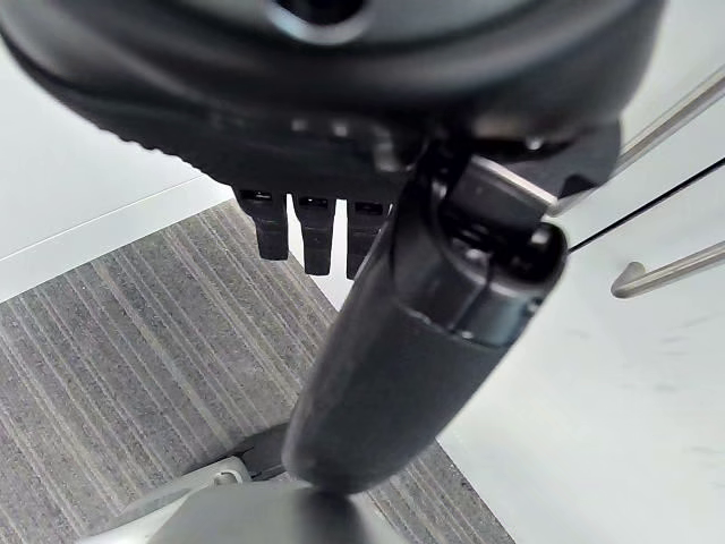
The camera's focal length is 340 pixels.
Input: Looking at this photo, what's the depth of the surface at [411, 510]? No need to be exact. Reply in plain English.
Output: The distance between the lens and the surface at [411, 510] is 60 centimetres.
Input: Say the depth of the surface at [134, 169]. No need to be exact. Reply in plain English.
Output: The estimated depth of the surface at [134, 169] from the camera is 49 centimetres.
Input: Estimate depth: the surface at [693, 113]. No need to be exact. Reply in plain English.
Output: By my estimate, the surface at [693, 113] is 13 centimetres from the camera.
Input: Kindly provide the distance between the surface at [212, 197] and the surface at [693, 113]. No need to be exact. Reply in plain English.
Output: The direct distance between the surface at [212, 197] and the surface at [693, 113] works out to 68 centimetres.
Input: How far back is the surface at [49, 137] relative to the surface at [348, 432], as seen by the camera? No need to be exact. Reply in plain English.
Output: Seen from the camera, the surface at [49, 137] lies further off than the surface at [348, 432] by about 30 centimetres.
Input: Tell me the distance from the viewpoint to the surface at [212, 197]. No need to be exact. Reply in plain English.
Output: In camera coordinates, the surface at [212, 197] has a depth of 65 centimetres.
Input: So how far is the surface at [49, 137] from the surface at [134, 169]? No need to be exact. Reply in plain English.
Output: The distance separating the surface at [49, 137] and the surface at [134, 169] is roughly 11 centimetres.
